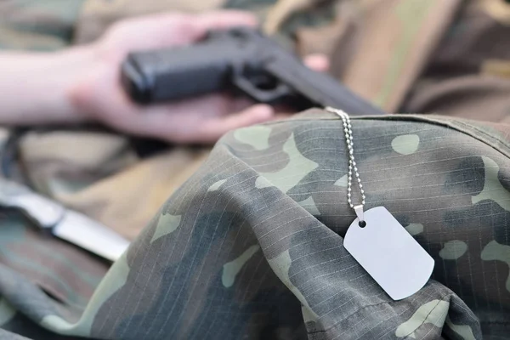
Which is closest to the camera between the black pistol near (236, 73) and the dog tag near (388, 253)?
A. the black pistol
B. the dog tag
B. the dog tag
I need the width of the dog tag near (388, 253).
29 millimeters
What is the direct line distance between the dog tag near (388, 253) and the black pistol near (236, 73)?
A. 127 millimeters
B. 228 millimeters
B. 228 millimeters
